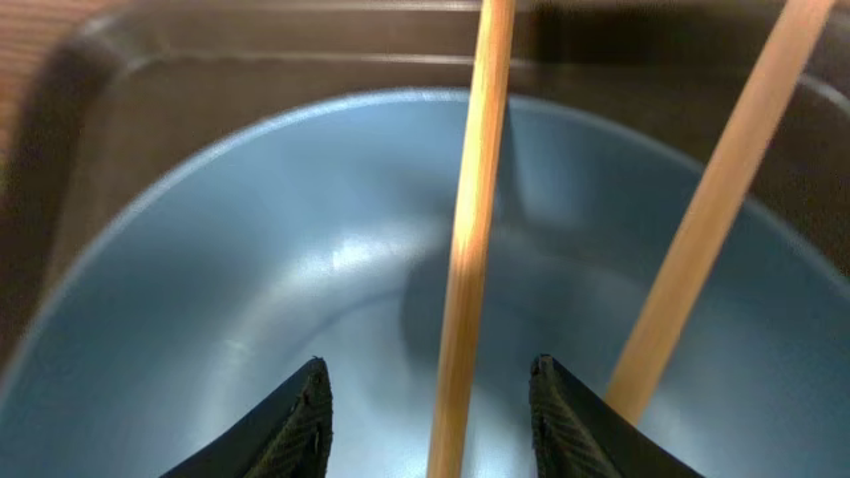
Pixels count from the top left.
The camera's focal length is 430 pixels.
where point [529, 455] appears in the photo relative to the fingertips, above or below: Below.
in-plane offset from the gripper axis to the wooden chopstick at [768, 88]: Right by 6.4 centimetres and up by 6.3 centimetres.
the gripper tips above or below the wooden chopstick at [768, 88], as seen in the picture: Below.
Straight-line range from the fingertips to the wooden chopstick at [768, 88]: 9.1 centimetres.
